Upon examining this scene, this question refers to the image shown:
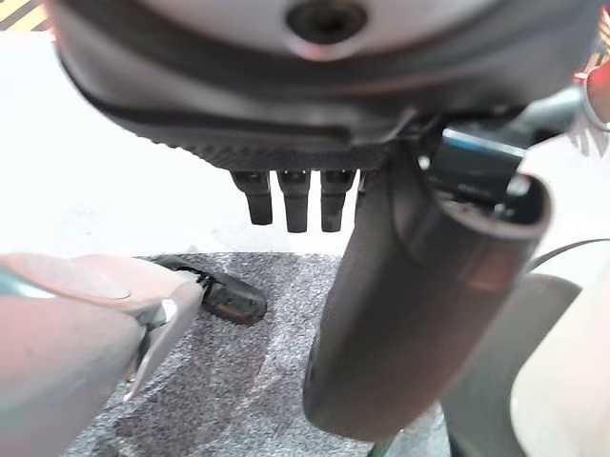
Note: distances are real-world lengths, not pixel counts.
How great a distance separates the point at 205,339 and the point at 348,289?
1.550 feet

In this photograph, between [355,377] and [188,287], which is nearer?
[355,377]

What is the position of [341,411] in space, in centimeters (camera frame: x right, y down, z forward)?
(0.7, 4.8, 8.1)

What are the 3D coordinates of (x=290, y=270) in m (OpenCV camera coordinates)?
(-0.049, 0.053, 0.525)

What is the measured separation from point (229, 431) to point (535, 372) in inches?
17.87

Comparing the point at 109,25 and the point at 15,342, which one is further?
the point at 15,342

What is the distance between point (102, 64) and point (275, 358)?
51.0 centimetres

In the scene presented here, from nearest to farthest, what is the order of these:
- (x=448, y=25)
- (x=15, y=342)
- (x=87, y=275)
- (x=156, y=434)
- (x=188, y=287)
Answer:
(x=448, y=25), (x=15, y=342), (x=87, y=275), (x=188, y=287), (x=156, y=434)

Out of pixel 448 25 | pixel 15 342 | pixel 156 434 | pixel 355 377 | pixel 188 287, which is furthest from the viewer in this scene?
pixel 156 434

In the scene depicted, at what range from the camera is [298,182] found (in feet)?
0.462

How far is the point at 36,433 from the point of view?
3.83 inches

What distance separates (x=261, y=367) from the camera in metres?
0.492

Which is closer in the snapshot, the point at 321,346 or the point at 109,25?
the point at 109,25

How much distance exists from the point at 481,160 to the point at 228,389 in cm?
52.1

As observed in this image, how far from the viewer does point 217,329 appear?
48.1 cm

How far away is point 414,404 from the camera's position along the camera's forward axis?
0.231 ft

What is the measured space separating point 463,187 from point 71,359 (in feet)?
0.509

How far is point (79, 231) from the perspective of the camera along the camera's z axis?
44.6 centimetres

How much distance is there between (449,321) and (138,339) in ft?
0.604

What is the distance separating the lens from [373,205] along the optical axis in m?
0.063

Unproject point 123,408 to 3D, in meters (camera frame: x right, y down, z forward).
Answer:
(-0.288, 0.249, 0.430)

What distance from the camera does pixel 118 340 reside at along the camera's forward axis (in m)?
0.150

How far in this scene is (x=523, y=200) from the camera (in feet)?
0.193
